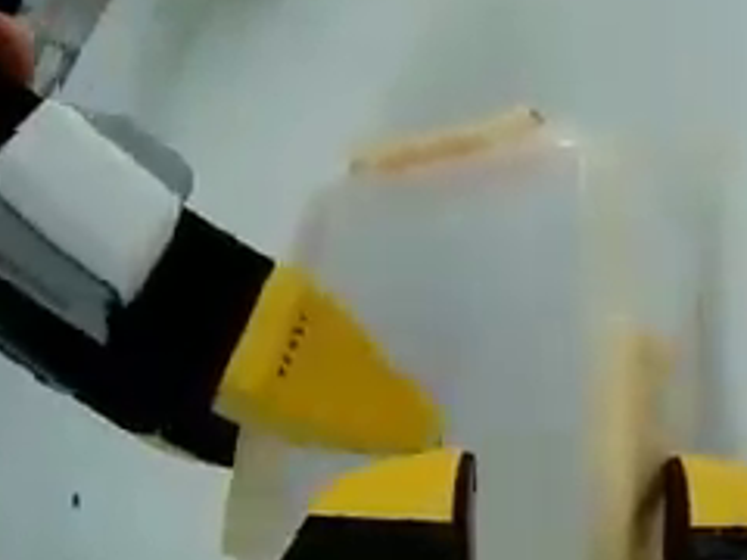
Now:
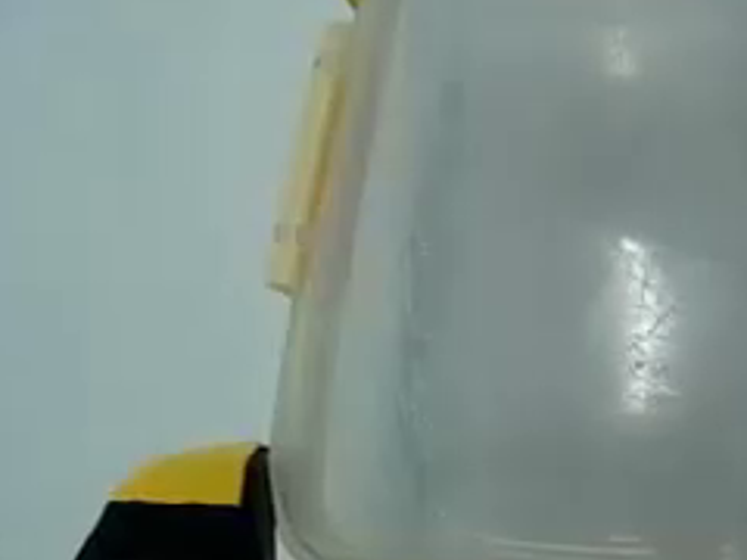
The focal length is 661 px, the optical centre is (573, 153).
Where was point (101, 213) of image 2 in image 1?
out of view
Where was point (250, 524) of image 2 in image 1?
on the gripper
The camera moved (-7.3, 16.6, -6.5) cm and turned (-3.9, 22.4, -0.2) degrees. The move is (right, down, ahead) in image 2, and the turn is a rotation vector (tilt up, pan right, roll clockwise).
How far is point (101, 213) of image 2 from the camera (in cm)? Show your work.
Same point in image 1: out of view, so can't triangulate
Depth ≈ 22.2 cm
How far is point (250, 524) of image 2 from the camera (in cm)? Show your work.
Same point in image 1: it moves with the camera, so can't triangulate
Depth ≈ 7.7 cm
